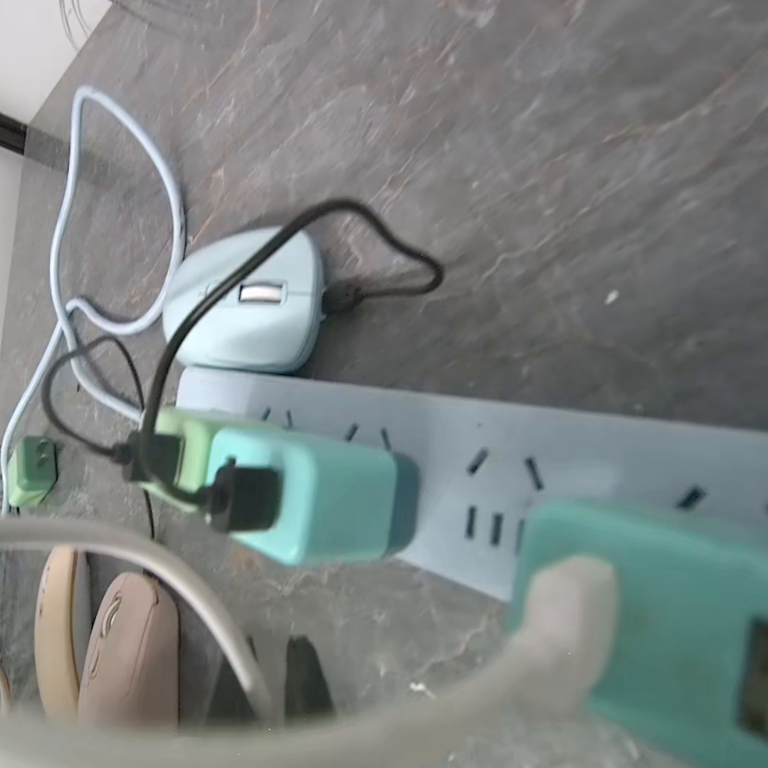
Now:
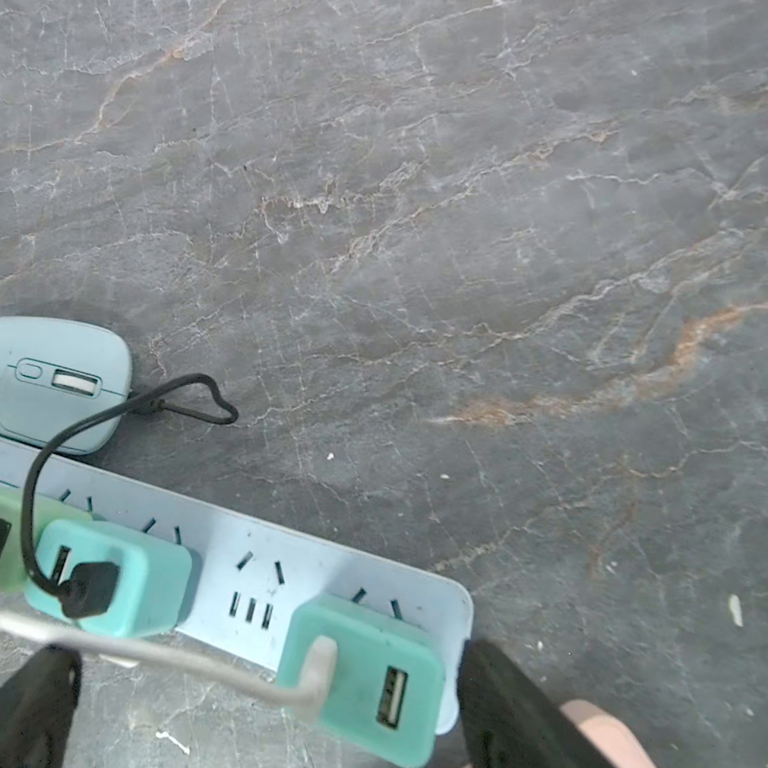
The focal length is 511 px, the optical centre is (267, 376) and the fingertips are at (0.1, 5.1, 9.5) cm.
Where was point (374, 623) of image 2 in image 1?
[710, 535]
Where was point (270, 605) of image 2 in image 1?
[525, 520]
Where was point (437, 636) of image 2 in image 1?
out of view
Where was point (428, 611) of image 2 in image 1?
out of view
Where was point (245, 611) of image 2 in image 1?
[489, 532]
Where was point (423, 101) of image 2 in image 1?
out of view
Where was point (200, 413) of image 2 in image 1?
[400, 287]
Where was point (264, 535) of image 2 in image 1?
[503, 422]
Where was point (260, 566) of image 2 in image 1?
[502, 467]
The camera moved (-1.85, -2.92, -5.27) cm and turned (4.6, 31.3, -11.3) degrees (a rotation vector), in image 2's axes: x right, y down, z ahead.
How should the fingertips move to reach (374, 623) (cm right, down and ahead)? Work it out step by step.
Same point in image 1: (710, 535)
Lens distortion: small
Without the rotation = (710, 535) rotated by (-4.6, -31.3, 11.3) degrees = (328, 583)
Disparity in x = 328 - 374 = -46 px
Pixels from centre = 328 - 267 = 61 px
Depth = (focal length * move right - pixels from centre * move ahead) / disparity = (511 * (-1.85) - 61 * (-5.27)) / (-46) = (-945.35 - (-321.47)) / (-46) = -623.88 / (-46) = 13.6 cm
Right of the camera ≈ 2.9 cm
Down from the camera ≈ 6.1 cm
Offset = (right, down, depth) - fingertips = (2.9, 6.1, 13.6) - (0.1, 5.1, 9.5) = (2.8, 1.0, 4.1) cm
Between the fingers? no
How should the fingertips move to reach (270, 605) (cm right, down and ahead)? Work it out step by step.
Same point in image 1: (525, 520)
Lens distortion: small
Without the rotation = (525, 520) rotated by (-4.6, -31.3, 11.3) degrees = (197, 568)
Disparity in x = 197 - 270 = -73 px
Pixels from centre = 197 - 267 = -70 px
Depth = (focal length * move right - pixels from centre * move ahead) / disparity = (511 * (-1.85) - (-70) * (-5.27)) / (-73) = (-945.35 - 368.9) / (-73) = -1314.25 / (-73) = 18.0 cm
Right of the camera ≈ 0.1 cm
Down from the camera ≈ 7.5 cm
Offset = (right, down, depth) - fingertips = (0.1, 7.5, 18.0) - (0.1, 5.1, 9.5) = (0.0, 2.4, 8.5) cm
Between the fingers? no
